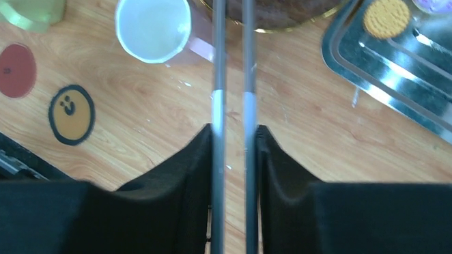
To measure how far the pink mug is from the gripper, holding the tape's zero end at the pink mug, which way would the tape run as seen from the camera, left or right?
Right.

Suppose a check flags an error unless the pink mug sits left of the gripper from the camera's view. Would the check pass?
Yes.

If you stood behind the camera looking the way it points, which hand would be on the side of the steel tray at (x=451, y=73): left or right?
Right.

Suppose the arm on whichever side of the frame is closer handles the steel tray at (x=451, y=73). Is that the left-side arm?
No.

